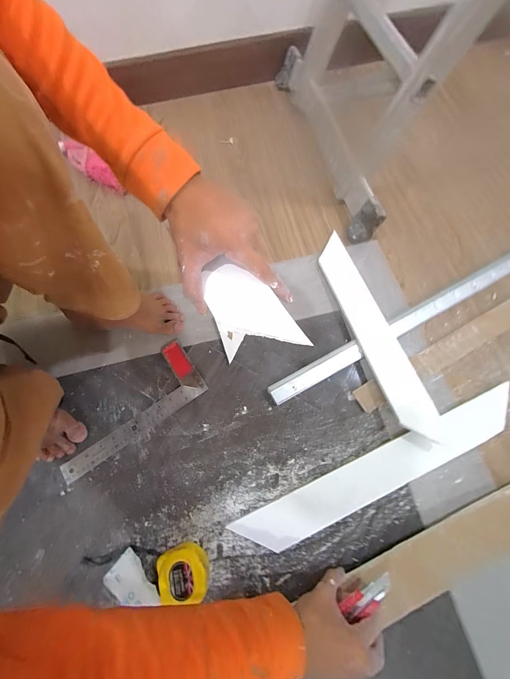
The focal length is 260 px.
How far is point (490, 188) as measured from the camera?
728 mm

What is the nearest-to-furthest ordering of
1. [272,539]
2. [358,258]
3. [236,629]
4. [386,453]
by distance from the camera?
1. [236,629]
2. [272,539]
3. [386,453]
4. [358,258]

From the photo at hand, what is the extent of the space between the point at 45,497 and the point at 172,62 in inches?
48.35

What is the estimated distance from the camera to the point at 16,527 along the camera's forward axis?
44.1 centimetres

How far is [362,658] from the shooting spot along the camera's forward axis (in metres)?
0.322

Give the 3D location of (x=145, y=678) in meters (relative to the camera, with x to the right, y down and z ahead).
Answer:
(-0.109, 0.334, 0.250)

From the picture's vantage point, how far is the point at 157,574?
406 mm

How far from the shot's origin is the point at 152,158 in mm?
252

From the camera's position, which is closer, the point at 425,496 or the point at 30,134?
the point at 30,134

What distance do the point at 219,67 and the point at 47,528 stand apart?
4.257 ft

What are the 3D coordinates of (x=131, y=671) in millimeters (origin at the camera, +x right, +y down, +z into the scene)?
(-123, 327, 250)

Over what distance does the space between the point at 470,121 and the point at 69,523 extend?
54.86 inches

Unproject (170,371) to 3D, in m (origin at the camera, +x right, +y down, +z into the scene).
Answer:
(-0.179, 0.068, 0.531)

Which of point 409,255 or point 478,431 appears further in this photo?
point 409,255

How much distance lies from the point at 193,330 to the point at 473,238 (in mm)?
735

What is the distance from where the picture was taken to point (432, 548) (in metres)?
0.447

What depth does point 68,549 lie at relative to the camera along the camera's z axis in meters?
0.437

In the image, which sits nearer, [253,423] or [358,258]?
[253,423]

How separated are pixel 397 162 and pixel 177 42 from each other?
70.6cm

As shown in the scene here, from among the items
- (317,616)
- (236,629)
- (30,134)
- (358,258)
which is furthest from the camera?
(358,258)

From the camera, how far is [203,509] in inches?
18.13

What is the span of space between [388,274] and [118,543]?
0.774 metres

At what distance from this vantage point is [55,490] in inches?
18.27
